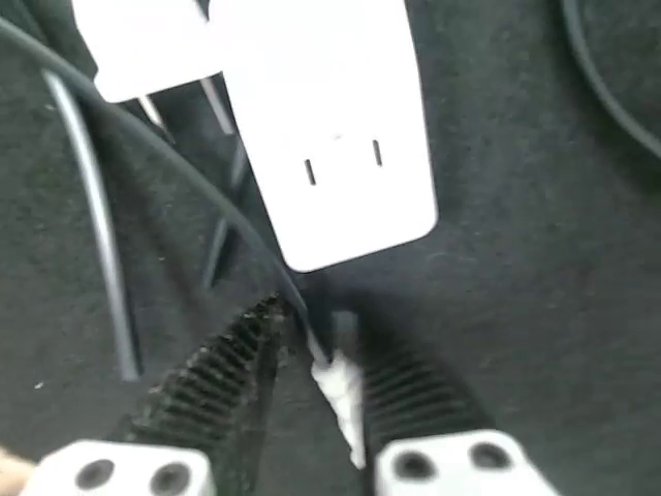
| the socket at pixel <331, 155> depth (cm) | 8.3 |
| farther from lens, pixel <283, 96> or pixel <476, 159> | pixel <476, 159> |
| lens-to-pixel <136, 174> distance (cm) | 10.5 |
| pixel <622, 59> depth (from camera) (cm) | 9.4 |
